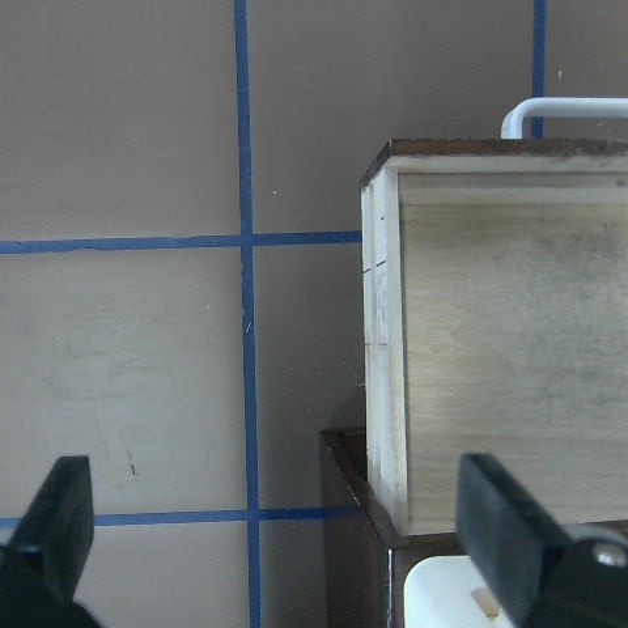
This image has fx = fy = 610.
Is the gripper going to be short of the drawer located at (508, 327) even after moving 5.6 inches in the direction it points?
yes
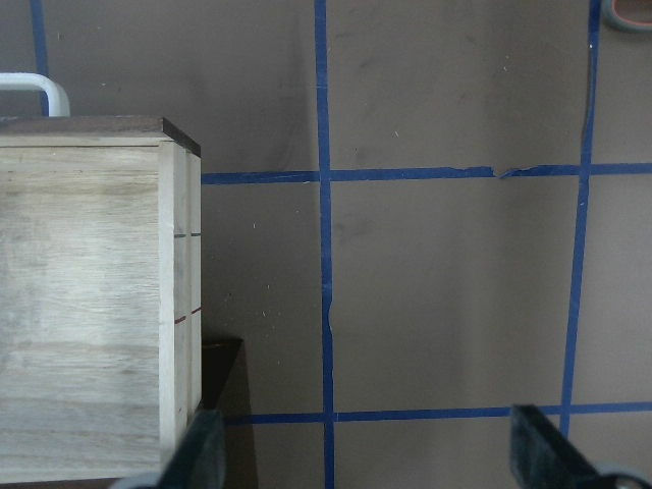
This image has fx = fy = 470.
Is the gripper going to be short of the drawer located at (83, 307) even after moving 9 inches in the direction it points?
no
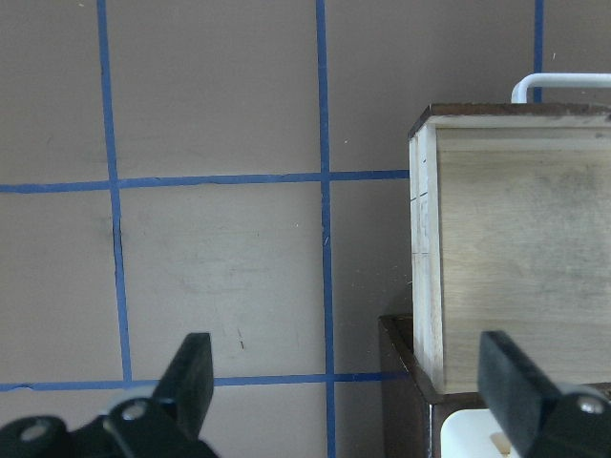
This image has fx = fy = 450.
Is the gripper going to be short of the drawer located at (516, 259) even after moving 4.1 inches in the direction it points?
yes
